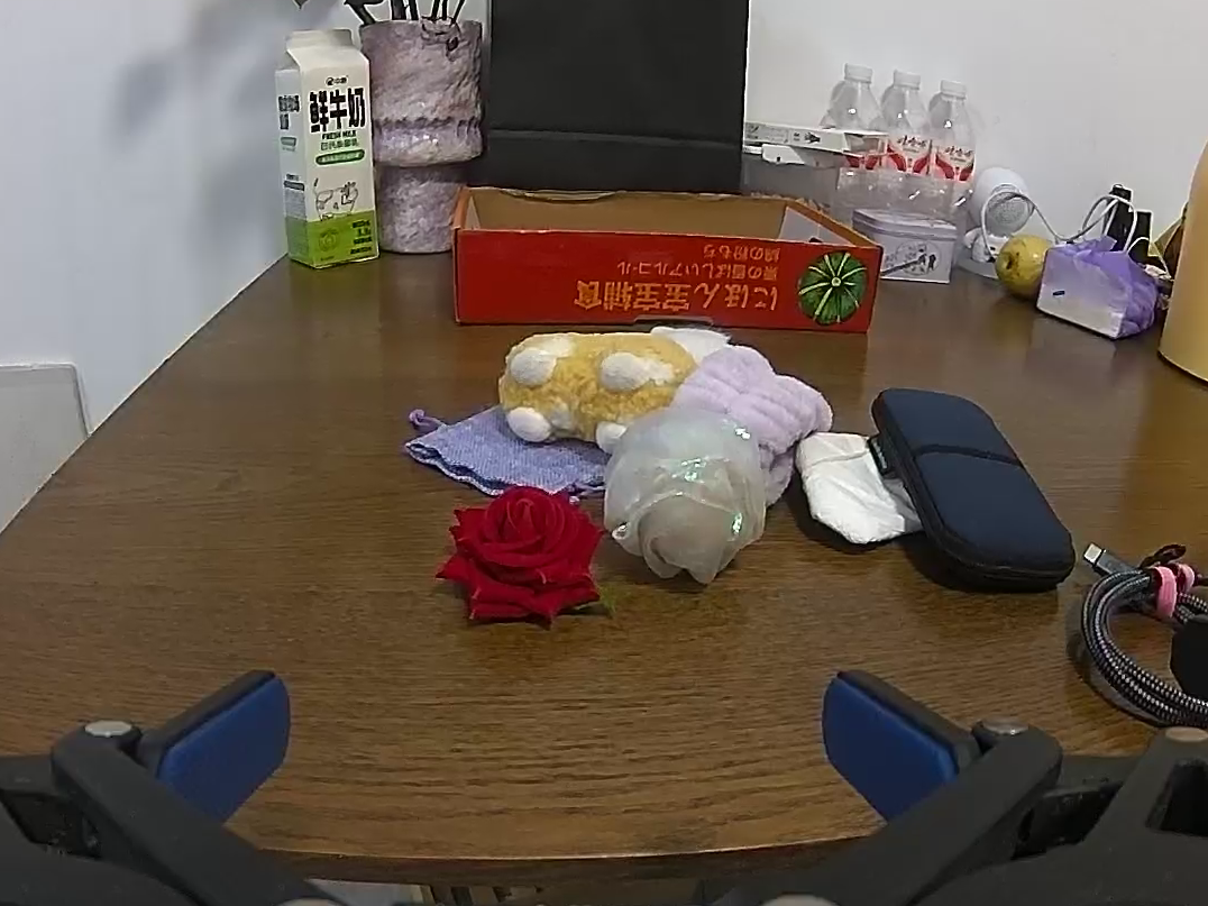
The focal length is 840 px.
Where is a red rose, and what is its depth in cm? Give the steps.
Position in the image: (520, 556)
Opposite edges: (455, 551), (591, 555)
Size in the image = sqrt((591 - 455)^2 + (555 - 551)^2) = 136 px
Real size ≈ 5.0 cm
Distance = focal length * real size / size in the image = 840 * 5.0 / 136 = 30.9 cm
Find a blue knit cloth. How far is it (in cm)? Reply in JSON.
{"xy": [483, 455], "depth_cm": 40.3}
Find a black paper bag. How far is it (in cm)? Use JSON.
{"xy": [620, 49], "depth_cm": 74.6}
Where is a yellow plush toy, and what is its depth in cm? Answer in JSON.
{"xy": [570, 384], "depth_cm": 40.0}
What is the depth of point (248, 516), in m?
0.363
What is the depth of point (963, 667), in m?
0.279
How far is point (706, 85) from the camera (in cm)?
75.5
